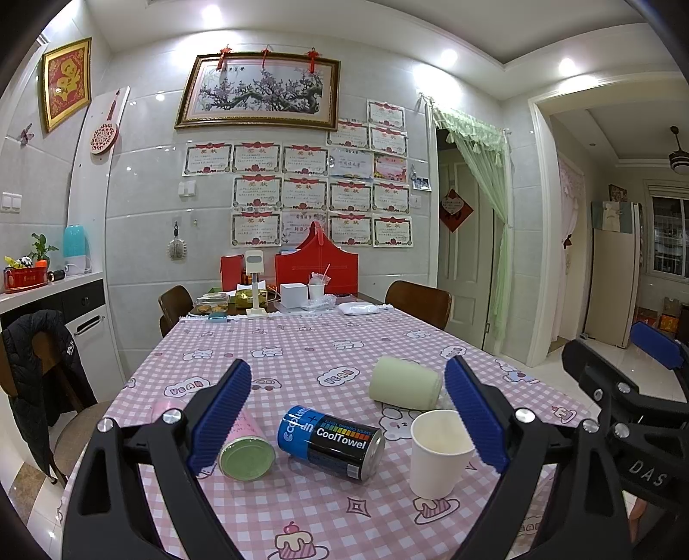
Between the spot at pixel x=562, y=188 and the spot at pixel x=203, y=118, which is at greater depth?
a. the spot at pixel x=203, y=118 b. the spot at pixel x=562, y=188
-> b. the spot at pixel x=562, y=188
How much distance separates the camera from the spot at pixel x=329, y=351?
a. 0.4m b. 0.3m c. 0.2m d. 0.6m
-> d. 0.6m
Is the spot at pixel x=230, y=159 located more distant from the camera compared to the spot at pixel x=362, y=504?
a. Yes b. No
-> a. Yes
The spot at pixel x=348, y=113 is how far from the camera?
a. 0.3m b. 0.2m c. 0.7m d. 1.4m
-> d. 1.4m
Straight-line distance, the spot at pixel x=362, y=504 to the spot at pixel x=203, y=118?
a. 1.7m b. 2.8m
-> a. 1.7m
